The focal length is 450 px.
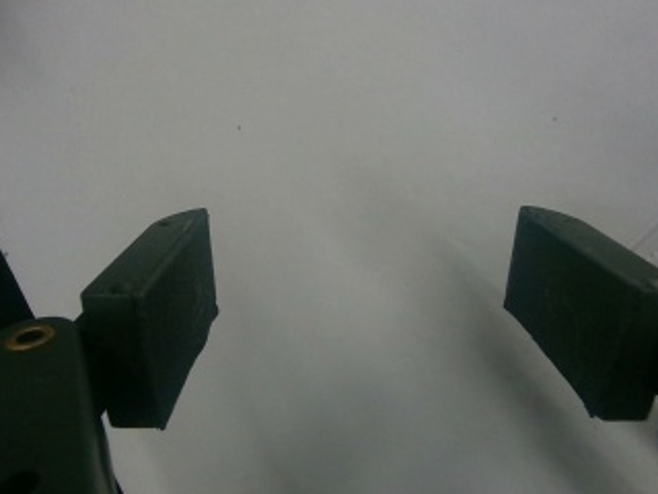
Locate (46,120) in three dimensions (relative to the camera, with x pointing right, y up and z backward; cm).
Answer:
(-13.3, 5.9, -20.9)

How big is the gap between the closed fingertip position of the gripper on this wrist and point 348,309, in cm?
3.3

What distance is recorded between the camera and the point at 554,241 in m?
0.09

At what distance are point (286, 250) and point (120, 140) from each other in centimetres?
9.6

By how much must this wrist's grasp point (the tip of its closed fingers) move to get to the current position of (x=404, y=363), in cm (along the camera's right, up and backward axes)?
(1.3, -2.8, -2.1)

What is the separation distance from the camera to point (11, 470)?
0.05 m

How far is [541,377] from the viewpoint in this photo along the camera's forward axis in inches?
4.79

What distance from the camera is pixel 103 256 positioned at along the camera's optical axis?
178 mm

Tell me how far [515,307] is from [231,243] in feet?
0.33

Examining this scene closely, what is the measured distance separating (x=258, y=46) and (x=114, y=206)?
88 millimetres

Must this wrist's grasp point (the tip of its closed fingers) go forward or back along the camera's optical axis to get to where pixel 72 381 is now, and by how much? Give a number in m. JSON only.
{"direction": "back", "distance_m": 0.052}

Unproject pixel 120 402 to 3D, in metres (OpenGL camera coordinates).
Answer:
(-0.035, -0.026, -0.075)

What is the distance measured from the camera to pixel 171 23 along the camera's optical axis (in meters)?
0.20

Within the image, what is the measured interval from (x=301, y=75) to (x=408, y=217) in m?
0.07

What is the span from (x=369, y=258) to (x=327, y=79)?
0.235 feet

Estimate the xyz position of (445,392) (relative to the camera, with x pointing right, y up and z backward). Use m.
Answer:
(0.033, -0.042, -0.128)

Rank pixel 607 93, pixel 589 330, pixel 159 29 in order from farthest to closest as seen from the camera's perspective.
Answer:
1. pixel 159 29
2. pixel 607 93
3. pixel 589 330

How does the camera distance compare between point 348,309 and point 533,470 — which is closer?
point 533,470

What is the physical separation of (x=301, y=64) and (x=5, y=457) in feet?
0.52

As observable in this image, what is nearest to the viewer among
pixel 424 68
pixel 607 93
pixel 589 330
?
pixel 589 330

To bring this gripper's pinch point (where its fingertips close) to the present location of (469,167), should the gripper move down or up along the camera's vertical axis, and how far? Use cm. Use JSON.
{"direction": "up", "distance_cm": 3.2}

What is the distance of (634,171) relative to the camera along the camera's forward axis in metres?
0.13

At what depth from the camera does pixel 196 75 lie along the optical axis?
18.8cm

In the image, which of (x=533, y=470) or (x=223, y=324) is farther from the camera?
(x=223, y=324)

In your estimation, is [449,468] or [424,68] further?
[424,68]

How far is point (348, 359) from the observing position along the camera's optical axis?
139 mm

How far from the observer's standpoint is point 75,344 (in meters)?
0.07
